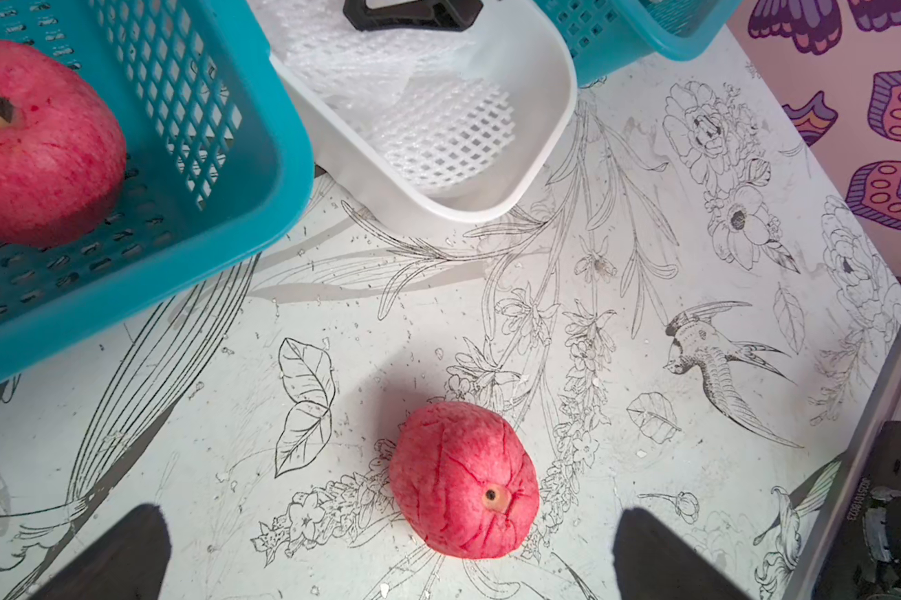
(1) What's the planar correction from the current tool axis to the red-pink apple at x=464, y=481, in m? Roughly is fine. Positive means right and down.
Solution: (+0.03, +0.08)
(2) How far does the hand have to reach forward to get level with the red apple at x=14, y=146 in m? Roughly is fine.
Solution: 0.10
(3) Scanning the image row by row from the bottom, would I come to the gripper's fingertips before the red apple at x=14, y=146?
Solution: yes
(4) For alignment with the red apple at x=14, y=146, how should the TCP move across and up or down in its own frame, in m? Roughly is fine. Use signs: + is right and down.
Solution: (-0.13, -0.05)
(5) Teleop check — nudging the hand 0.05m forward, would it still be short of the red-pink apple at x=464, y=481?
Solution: yes
